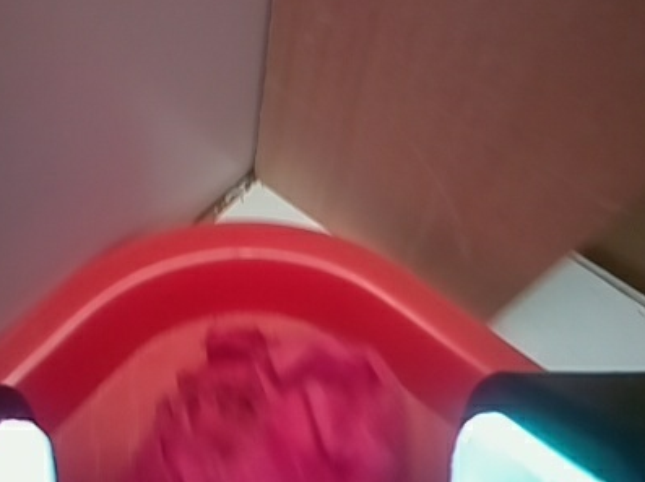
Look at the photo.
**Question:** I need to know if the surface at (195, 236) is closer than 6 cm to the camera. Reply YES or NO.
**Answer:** NO

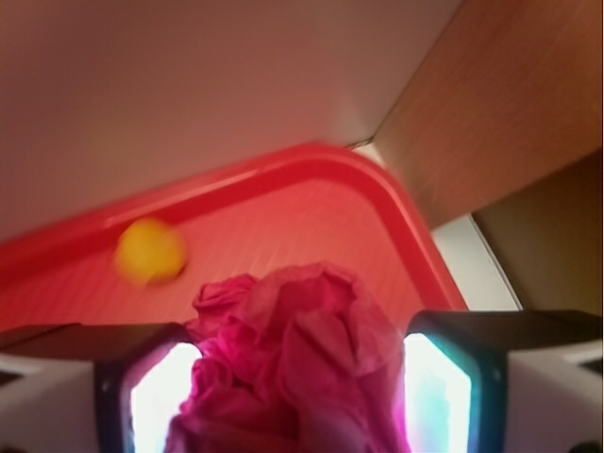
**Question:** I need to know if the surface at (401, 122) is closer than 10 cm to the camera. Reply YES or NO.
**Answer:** NO

